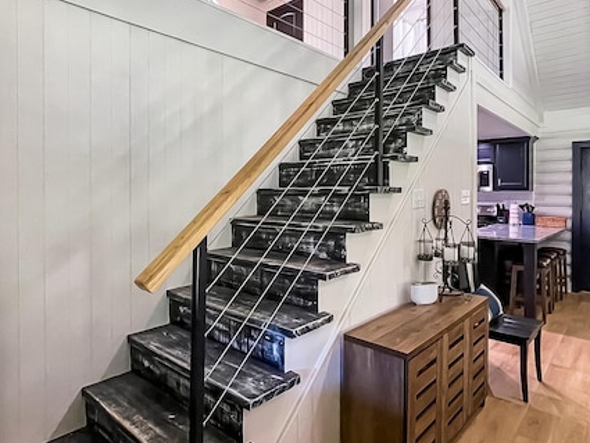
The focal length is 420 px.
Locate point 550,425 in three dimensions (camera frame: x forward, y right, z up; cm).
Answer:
(248, 153, -122)

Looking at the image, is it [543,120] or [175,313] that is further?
[543,120]

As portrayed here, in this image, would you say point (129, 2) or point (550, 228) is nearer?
point (129, 2)

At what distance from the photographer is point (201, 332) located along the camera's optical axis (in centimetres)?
130

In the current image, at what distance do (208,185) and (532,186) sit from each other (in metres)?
5.21

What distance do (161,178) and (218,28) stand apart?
1003 mm

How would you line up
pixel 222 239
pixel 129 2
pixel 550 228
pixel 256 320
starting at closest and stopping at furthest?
1. pixel 256 320
2. pixel 129 2
3. pixel 222 239
4. pixel 550 228

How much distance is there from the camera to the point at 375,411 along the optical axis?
6.24ft

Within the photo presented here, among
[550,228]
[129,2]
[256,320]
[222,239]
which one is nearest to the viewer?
[256,320]

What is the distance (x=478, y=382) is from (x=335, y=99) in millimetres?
2403

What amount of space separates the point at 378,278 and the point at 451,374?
2.06 ft

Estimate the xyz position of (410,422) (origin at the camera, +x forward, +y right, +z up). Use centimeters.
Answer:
(182, 50, -88)

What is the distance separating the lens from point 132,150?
220 cm

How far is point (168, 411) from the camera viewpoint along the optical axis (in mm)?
1781

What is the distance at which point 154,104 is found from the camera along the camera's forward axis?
2.29 m

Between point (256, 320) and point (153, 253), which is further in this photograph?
point (153, 253)

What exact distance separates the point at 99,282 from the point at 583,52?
18.5 feet

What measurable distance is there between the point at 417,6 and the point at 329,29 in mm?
1228

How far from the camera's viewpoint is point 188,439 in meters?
1.56

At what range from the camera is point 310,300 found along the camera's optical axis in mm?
1925

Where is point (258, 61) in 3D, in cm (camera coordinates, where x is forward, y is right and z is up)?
(282, -24, 106)

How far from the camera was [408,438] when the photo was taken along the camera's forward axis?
1.81m

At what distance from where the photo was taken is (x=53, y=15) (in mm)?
1926
